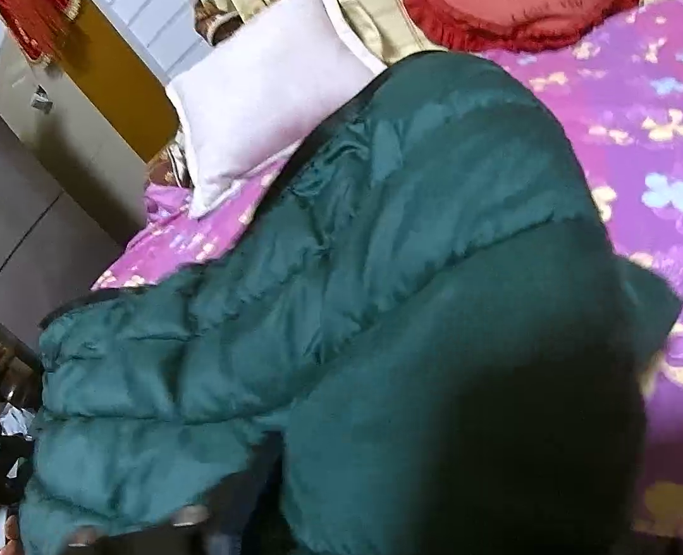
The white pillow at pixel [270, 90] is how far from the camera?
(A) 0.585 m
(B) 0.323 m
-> A
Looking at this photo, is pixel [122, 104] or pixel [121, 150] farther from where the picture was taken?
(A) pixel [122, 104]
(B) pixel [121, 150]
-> B
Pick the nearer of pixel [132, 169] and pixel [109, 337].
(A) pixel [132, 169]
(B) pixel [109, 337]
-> B
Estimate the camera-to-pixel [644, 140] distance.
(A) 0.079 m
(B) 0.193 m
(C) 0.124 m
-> B
